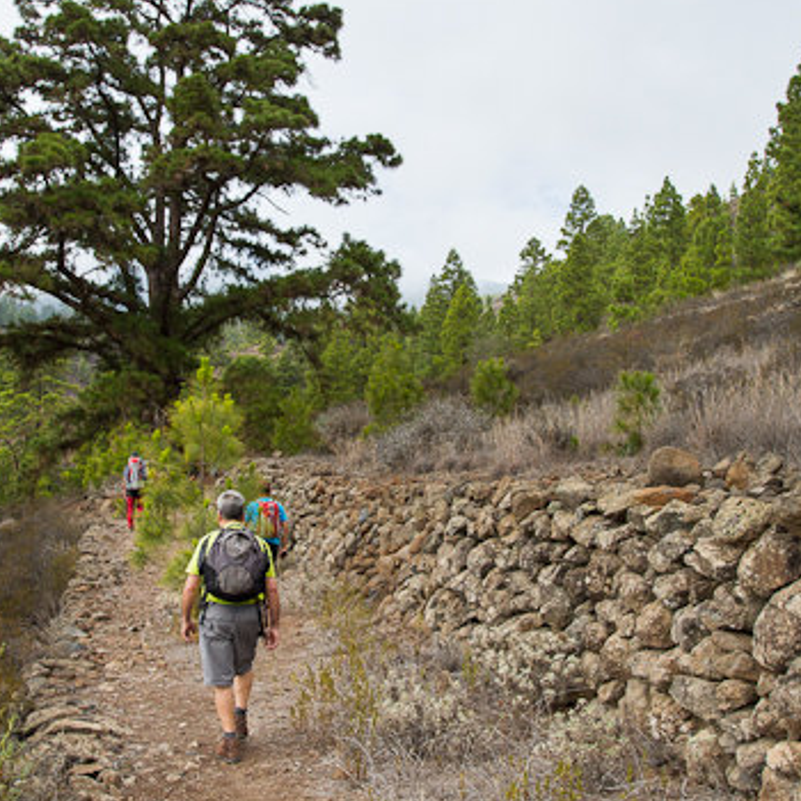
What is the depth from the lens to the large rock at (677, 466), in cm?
425.0
